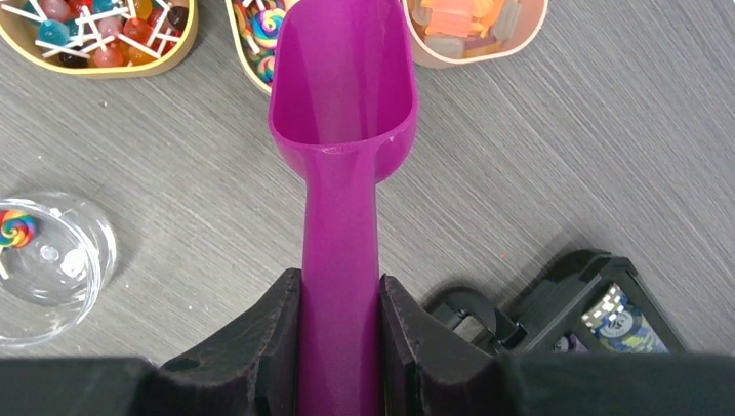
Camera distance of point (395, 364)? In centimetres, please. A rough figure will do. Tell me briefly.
Point (395, 364) lies at roughly 9cm from the camera.

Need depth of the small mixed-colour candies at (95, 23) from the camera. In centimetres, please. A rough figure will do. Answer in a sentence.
The estimated depth of the small mixed-colour candies at (95, 23) from the camera is 25cm.

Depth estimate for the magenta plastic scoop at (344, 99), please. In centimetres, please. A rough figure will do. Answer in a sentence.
The magenta plastic scoop at (344, 99) lies at roughly 20cm from the camera.

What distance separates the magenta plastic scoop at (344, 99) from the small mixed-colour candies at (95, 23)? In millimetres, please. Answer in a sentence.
The distance from the magenta plastic scoop at (344, 99) to the small mixed-colour candies at (95, 23) is 166mm.

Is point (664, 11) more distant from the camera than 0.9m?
No

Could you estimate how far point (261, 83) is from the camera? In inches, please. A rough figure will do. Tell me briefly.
Along the camera's viewing axis, point (261, 83) is 11in out.

